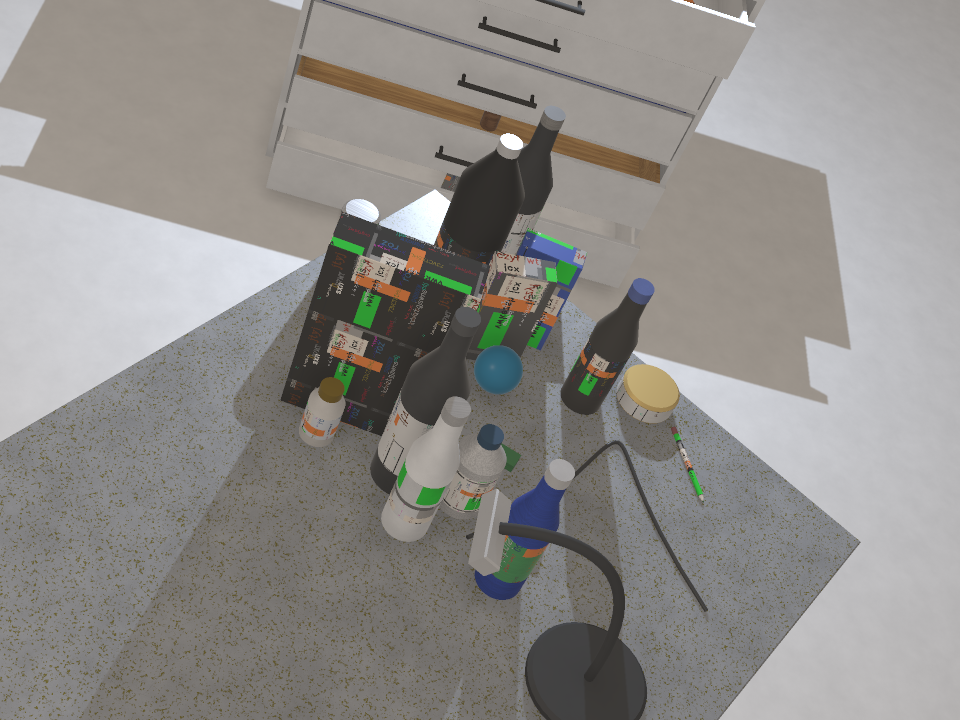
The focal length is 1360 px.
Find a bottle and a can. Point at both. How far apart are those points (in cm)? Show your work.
Bottle: at (606, 352), depth: about 178.2 cm
Can: at (648, 393), depth: about 188.9 cm
Gap across the image: about 8.9 cm
Depth gap = 188.9 - 178.2 = 10.7 cm
Total distance = sqrt(gap across the image^2 + depth gap^2) = sqrt(8.9^2 + 10.7^2) = 13.9 cm
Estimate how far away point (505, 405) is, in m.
1.843
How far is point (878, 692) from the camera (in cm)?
252.6
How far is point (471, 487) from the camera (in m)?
1.647
